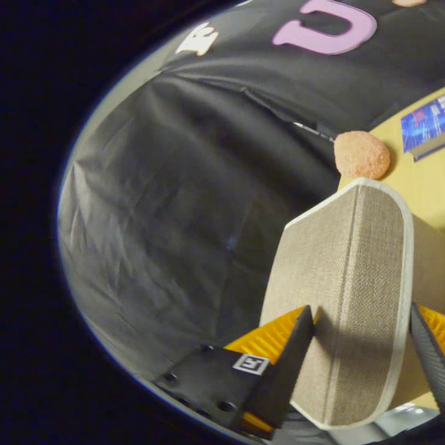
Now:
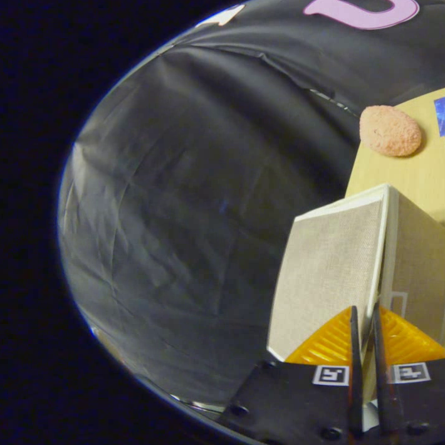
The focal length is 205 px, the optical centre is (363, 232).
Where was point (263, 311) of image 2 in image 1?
hidden
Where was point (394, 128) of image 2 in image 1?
[361, 152]
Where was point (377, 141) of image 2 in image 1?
[348, 168]
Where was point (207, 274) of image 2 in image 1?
[204, 301]
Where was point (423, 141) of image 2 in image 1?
[392, 161]
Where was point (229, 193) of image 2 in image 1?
[221, 226]
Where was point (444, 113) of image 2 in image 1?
[408, 128]
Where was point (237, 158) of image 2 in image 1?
[228, 193]
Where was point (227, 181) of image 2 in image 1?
[219, 215]
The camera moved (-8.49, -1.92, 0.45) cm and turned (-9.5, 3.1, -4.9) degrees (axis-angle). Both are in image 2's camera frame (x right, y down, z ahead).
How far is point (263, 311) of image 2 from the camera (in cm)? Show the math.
Match in image 1: hidden, so can't triangulate
Depth by eye ≈ 62.2 cm
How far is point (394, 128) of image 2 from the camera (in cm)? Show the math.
Match in image 1: (361, 152)
Lens distortion: too large to triangulate
Depth by eye ≈ 44.7 cm
